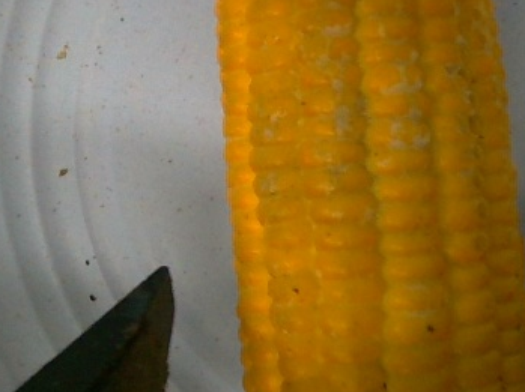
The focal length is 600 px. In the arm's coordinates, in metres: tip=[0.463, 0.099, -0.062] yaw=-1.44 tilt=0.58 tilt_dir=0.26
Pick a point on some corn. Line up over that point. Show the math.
Corn: pixel (369, 158)
Going straight down, the gripper lands at: (363, 282)
Gap right in the image: about 0.001 m
Gap up in the image: about 0.020 m
Image right, in the arm's axes = (cos(yaw), sin(yaw)) = (cos(-1.44), sin(-1.44)) = (0.130, -0.991)
Image up, in the arm's axes = (-sin(yaw), cos(yaw)) = (0.991, 0.130)
Move = gap right * image right + gap up * image up = 0.001 * (0.130, -0.991) + 0.020 * (0.991, 0.130) = (0.020, 0.002) m
Goal = tip + move = (0.463, 0.099) + (0.020, 0.002) = (0.483, 0.101) m
Length of the move = sqrt(0.020^2 + 0.002^2) = 0.02010 m
Lined up before moving (within 0.02 m)? 0.02010 >= 0.02, so no
